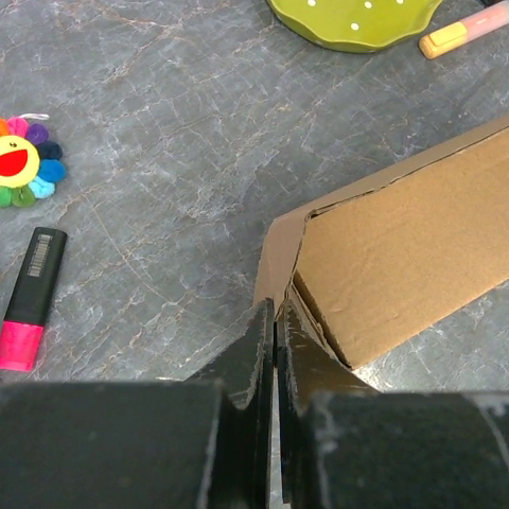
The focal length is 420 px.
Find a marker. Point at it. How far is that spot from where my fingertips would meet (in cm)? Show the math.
Where the fingertips would meet: pixel (276, 307), depth ~ 14.9 cm
Marker: pixel (27, 313), depth ~ 29.7 cm
Forward = object depth - fingertip depth = 29.7 - 14.9 = 14.8 cm
Right of the fingertips ~ -18.2 cm
Down from the fingertips ~ 2.3 cm
Straight-line distance = sqrt(forward**2 + right**2 + down**2) = sqrt(14.8**2 + (-18.2)**2 + 2.3**2) = 23.6 cm
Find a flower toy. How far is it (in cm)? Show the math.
Position in the image: (15, 169)
Opposite edges: (10, 119), (16, 205)
Size in the image = sqrt((16 - 10)**2 + (205 - 119)**2) = 86 px
Real size ~ 6.8 cm
Distance from the camera = focal length * real size / size in the image = 420 * 6.8 / 86 = 33.2 cm
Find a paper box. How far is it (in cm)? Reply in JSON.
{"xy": [399, 248], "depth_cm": 16.9}
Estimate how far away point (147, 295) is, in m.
0.33
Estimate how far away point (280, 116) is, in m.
0.38
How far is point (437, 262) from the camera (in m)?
0.17
